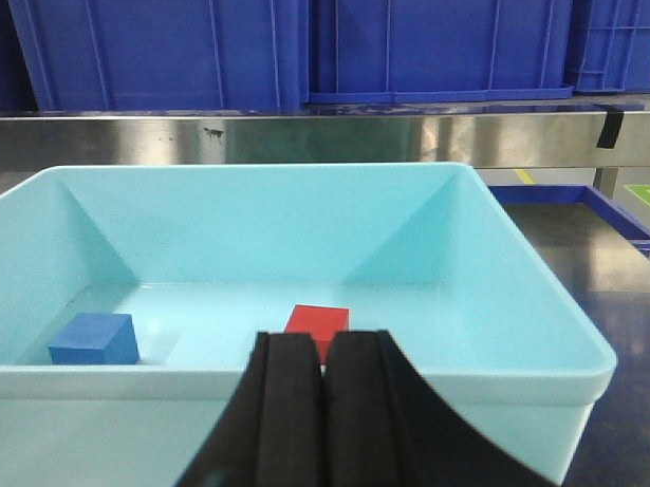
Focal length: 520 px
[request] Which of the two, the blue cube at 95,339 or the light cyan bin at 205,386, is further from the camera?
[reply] The blue cube
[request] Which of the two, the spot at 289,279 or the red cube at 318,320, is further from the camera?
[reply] The spot at 289,279
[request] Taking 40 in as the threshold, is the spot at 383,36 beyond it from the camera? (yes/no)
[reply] No
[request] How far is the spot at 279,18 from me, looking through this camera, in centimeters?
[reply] 56.5 cm
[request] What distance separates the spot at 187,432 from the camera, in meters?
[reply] 0.194 m
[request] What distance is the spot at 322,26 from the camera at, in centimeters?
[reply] 65.4 cm
